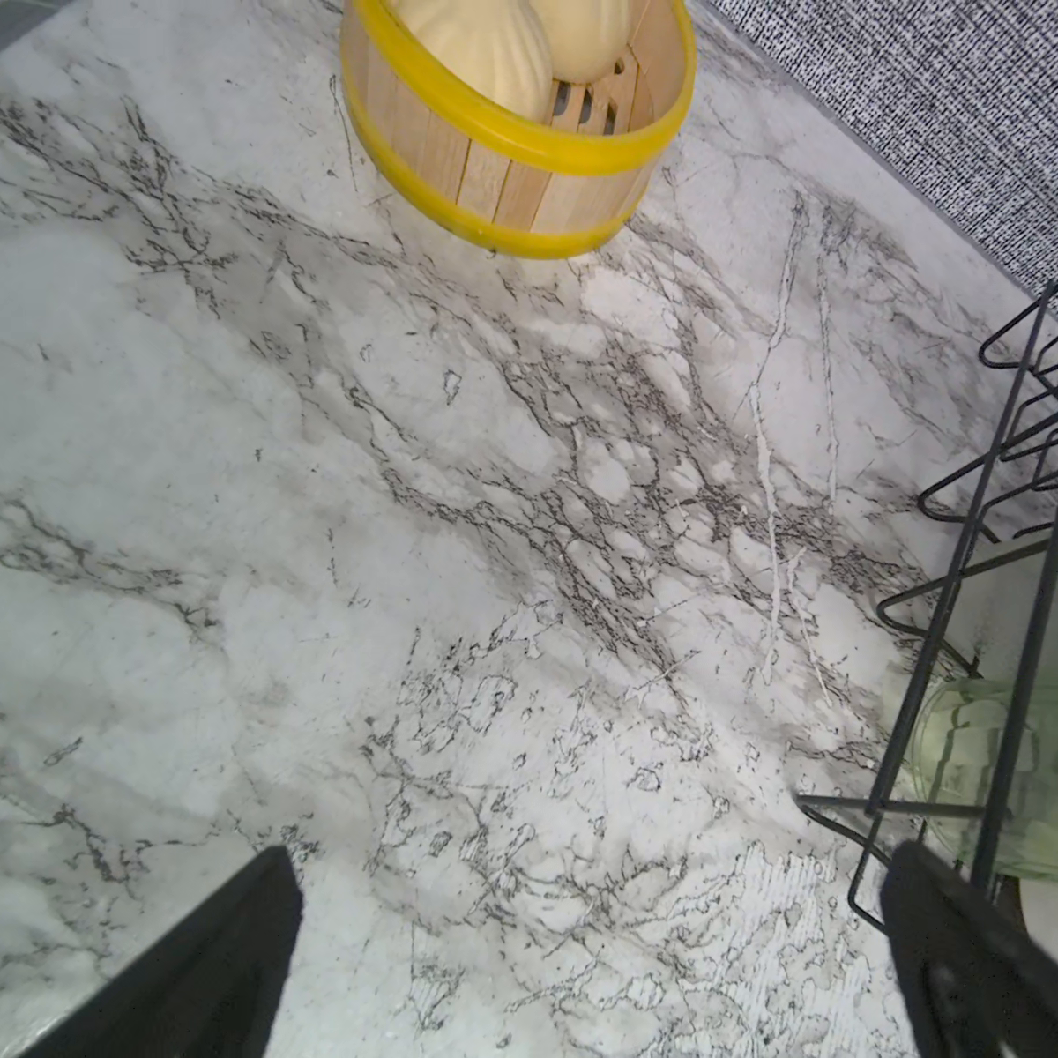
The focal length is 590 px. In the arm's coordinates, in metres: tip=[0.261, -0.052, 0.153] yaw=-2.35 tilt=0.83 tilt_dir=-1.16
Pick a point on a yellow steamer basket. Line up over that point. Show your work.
Yellow steamer basket: pixel (534, 189)
Where the gripper would land: (433, 795)
Gap right in the image ≈ 0.023 m
Gap up in the image ≈ 0.239 m
Image right, in the arm's axes = (cos(yaw), sin(yaw)) = (cos(-2.35), sin(-2.35)) = (-0.703, -0.711)
Image up, in the arm's axes = (-sin(yaw), cos(yaw)) = (0.711, -0.703)
Move = gap right × image right + gap up × image up = 0.023 × (-0.703, -0.711) + 0.239 × (0.711, -0.703) = (0.154, -0.184) m
Goal = tip + move = (0.261, -0.052) + (0.154, -0.184) = (0.415, -0.236) m
Distance to move = √(0.154² + (-0.184)²) = 0.240 m
Lined up before moving (within 0.02 m)? 0.240 ≥ 0.02, so no
